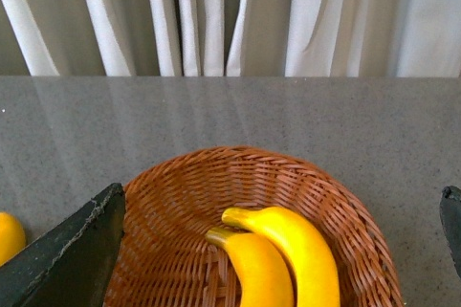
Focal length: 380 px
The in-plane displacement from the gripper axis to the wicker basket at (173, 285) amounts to 0.07 meters left and 0.22 meters down.
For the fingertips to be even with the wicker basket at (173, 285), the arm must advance 0.13 meters.
